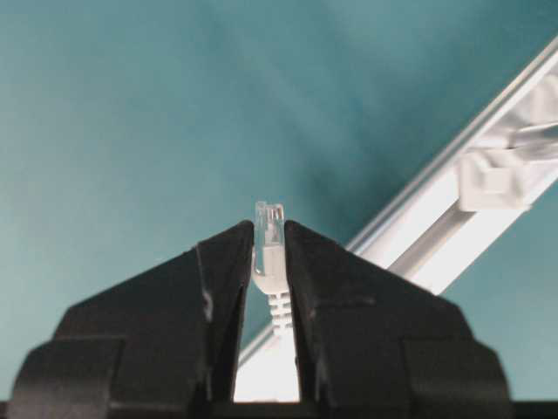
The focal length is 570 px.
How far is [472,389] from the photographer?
0.071 m

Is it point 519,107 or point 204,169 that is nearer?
point 519,107

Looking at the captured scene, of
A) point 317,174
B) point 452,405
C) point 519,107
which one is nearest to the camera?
point 452,405

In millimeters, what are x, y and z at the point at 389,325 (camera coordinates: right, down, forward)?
(17, 16, 83)

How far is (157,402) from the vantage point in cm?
6.7

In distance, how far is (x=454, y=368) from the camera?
74mm

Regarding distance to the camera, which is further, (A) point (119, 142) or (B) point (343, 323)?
(A) point (119, 142)

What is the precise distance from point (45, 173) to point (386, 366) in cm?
18.5

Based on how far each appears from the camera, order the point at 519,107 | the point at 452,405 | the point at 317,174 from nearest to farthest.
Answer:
1. the point at 452,405
2. the point at 519,107
3. the point at 317,174

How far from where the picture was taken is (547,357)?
0.221 metres

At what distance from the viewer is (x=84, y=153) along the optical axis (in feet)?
0.728

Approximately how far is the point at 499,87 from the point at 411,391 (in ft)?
0.572

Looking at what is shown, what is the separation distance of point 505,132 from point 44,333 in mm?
188

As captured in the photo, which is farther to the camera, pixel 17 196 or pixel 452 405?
pixel 17 196

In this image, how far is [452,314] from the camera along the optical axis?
8.5 cm

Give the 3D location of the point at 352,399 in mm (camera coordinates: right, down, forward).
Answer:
(9, 22, 69)

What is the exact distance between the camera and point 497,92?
0.705 feet

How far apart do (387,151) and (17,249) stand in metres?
0.151

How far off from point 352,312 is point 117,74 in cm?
16.8

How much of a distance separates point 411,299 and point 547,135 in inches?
4.75

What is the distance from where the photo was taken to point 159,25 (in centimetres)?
21.8

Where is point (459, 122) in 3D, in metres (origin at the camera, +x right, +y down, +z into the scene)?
(0.070, -0.036, 0.216)

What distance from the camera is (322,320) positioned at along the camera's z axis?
8.3cm
